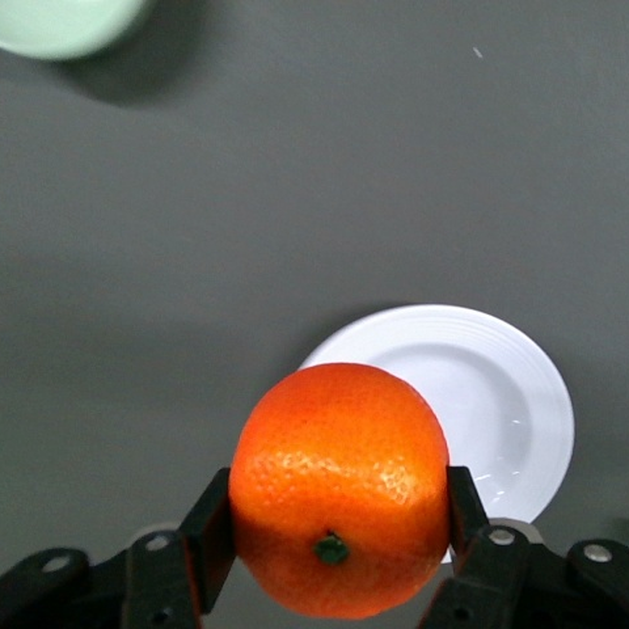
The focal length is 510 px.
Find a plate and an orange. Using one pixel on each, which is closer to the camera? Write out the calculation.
Plate: at (494, 389), depth ≈ 39.5 cm
Orange: at (337, 488), depth ≈ 12.4 cm
Depths: 12.4 < 39.5
Answer: orange
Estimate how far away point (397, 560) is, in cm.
12.7
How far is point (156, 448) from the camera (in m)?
0.416
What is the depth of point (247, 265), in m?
0.376
